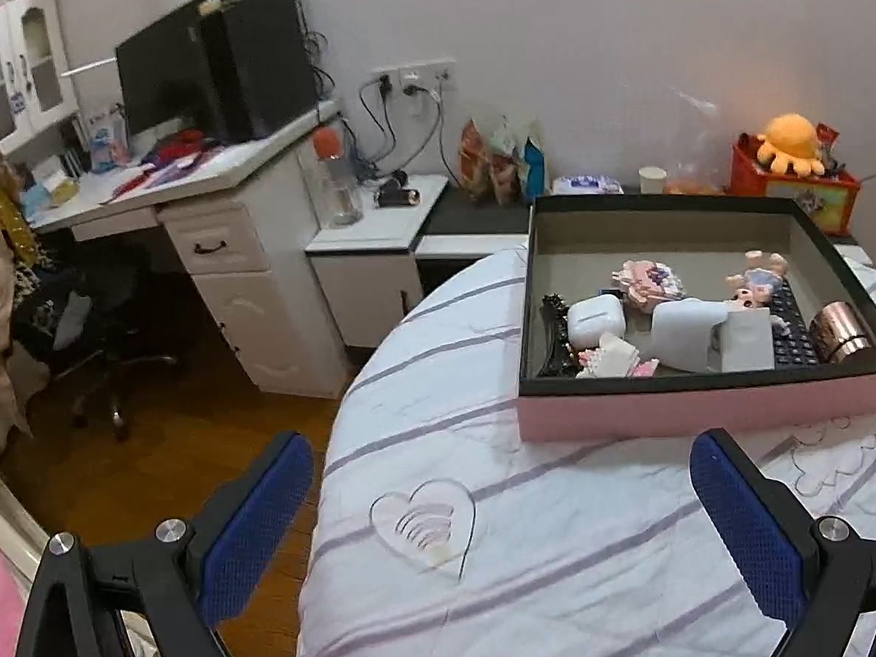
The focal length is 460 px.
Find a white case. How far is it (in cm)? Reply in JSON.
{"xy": [594, 318], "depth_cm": 32.5}
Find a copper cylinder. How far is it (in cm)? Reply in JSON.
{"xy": [843, 332], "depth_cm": 27.1}
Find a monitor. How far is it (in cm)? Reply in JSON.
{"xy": [169, 88], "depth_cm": 108.2}
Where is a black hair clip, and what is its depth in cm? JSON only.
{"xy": [554, 332], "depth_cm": 35.3}
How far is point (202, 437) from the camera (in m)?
1.200
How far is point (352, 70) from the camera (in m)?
1.183
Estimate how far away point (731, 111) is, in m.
1.061
